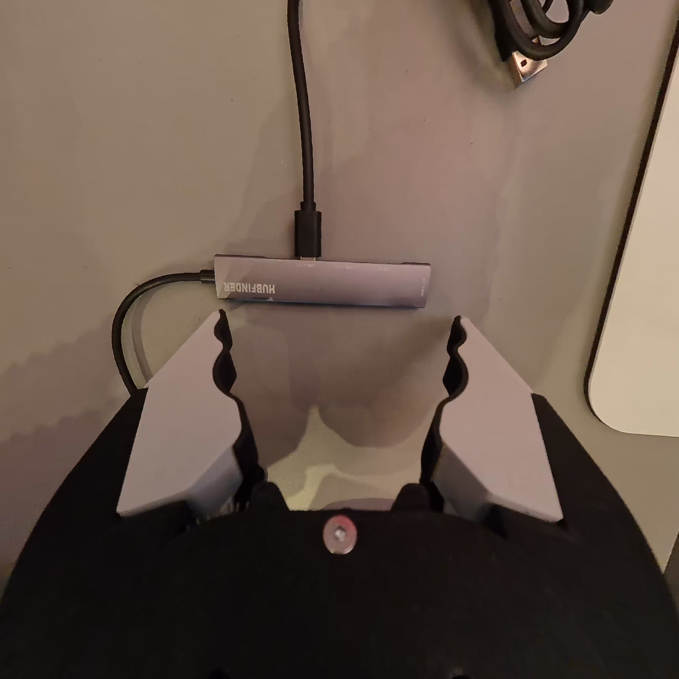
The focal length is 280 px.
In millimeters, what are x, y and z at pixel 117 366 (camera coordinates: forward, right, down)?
(156, -122, 15)

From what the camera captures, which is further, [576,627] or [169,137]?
[169,137]

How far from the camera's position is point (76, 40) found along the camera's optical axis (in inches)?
4.99

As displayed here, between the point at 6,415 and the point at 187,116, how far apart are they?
7.47 inches

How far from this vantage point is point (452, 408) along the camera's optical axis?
0.260 ft

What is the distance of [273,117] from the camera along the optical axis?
0.133 meters

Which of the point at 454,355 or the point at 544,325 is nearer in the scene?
the point at 454,355

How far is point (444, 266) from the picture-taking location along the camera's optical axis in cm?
14.6

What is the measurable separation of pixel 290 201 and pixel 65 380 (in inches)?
6.18

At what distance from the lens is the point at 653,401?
15.6 cm

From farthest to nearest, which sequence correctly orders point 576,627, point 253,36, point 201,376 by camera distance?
point 253,36, point 201,376, point 576,627

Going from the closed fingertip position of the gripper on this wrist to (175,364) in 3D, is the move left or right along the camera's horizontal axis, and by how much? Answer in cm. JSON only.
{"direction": "left", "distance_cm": 5.4}

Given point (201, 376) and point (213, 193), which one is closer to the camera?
point (201, 376)

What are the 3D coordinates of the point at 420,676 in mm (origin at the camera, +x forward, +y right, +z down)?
(36, 10, 43)

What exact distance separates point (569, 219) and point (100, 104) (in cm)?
23.0

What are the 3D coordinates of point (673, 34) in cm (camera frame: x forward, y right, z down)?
(12.7, 14.9, -13.6)

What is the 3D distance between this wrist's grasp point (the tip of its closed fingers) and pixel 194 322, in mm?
78

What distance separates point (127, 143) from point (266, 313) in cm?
10.1

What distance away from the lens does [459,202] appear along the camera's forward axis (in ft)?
0.461

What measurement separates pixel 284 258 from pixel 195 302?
53 millimetres

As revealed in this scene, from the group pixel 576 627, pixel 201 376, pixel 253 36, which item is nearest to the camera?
pixel 576 627

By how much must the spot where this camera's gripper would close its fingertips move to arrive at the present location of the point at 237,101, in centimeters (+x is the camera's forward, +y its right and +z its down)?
(-2.0, -4.8, -9.5)

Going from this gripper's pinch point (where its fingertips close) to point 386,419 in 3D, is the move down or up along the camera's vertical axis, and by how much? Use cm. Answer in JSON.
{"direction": "down", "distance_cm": 6.1}

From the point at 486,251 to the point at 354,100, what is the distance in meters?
0.096

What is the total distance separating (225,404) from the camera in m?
0.079

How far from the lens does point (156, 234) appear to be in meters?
0.143

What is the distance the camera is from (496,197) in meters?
0.140
